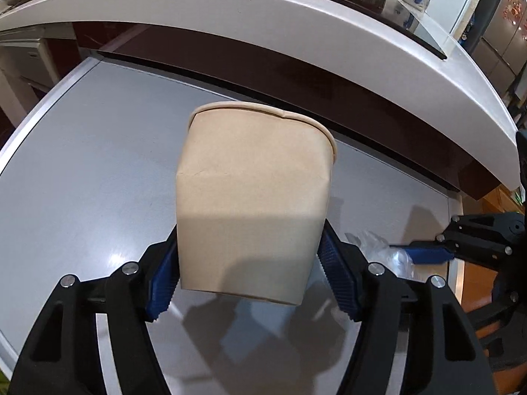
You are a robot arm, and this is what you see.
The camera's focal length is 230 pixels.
Input: Is the width of the brown paper cup smaller than 100 mm? Yes or no?
Output: yes
Input: In the photo, does the brown paper cup lie right or left of the wrap located at <377, 246>?
Output: left
Input: With respect to the wrap located at <377, 246>, where is the brown paper cup in depth from the camera: farther or closer?
Output: closer
